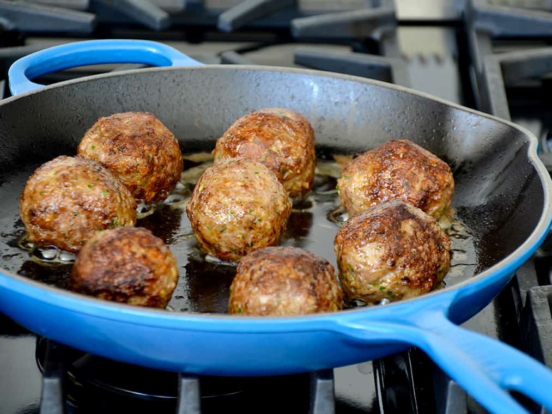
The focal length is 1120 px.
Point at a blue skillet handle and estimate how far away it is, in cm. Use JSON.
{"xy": [91, 58], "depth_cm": 62.4}
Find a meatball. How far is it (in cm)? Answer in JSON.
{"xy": [74, 202], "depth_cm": 51.1}
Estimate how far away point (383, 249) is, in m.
0.494
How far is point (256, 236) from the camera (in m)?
0.523
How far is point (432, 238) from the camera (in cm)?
50.7
